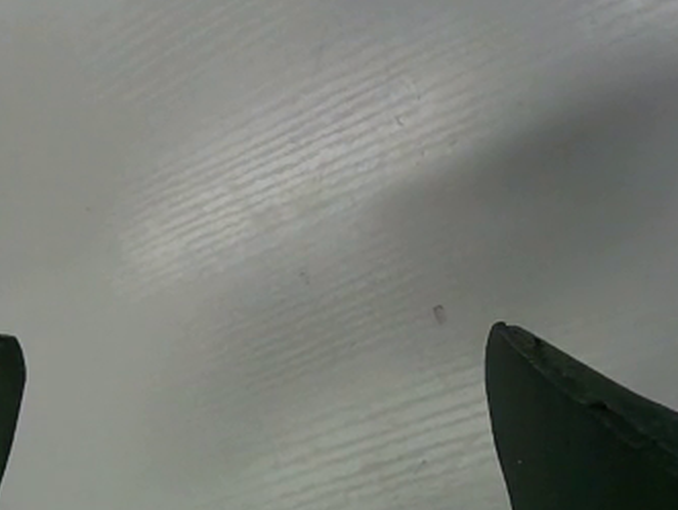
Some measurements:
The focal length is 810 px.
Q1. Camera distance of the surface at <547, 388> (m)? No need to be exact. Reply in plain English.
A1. Its depth is about 0.12 meters.

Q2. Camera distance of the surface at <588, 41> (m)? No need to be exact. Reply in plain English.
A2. Its depth is about 0.20 meters.

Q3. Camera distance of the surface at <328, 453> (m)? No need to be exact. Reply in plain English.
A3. Its depth is about 0.26 meters.

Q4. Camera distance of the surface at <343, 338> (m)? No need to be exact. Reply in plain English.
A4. Its depth is about 0.25 meters.

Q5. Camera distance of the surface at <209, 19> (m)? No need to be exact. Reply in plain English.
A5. Its depth is about 0.24 meters.

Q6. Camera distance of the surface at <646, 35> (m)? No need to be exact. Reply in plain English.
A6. Its depth is about 0.20 meters.

